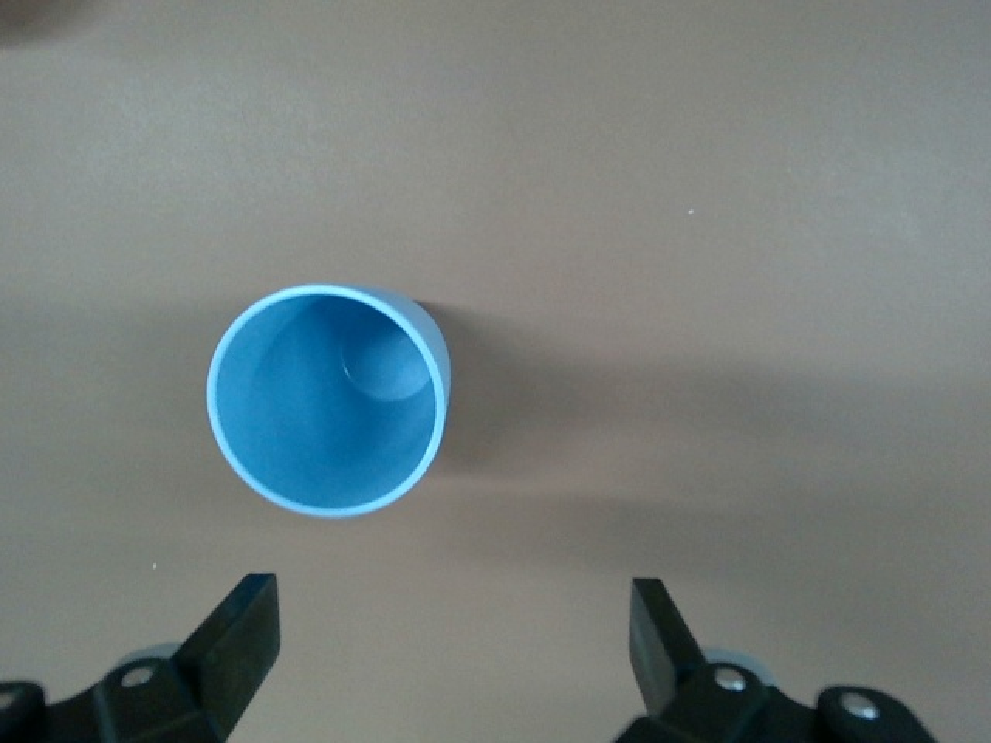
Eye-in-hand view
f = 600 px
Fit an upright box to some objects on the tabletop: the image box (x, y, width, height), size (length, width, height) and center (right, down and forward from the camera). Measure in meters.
blue plastic cup: [206, 285, 245, 232], [0.077, 0.077, 0.105], [-0.055, 0.001, 0.249] m

